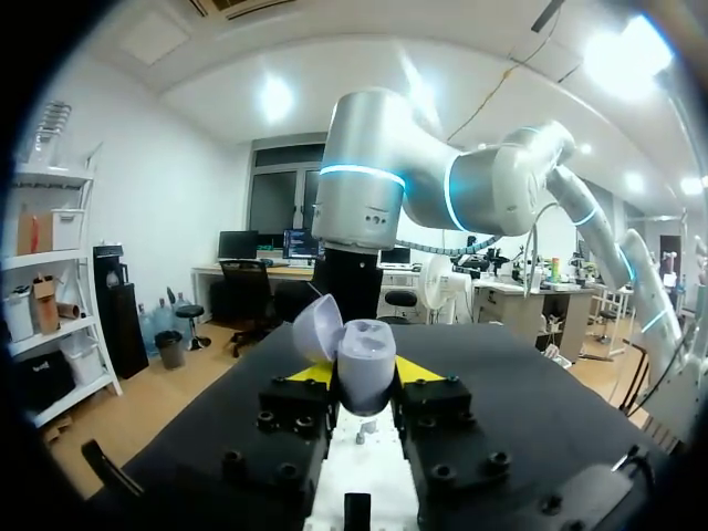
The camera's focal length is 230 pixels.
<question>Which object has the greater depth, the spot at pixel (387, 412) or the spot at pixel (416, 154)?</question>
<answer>the spot at pixel (387, 412)</answer>
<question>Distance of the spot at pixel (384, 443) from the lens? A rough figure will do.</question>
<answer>around 0.2m</answer>
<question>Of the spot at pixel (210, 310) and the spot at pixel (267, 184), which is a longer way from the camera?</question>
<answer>the spot at pixel (267, 184)</answer>
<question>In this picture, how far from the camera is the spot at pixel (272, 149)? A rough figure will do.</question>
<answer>around 2.9m</answer>
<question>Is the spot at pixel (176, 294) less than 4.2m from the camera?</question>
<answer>yes</answer>
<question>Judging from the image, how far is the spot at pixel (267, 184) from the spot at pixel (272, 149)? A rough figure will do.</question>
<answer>around 0.5m</answer>
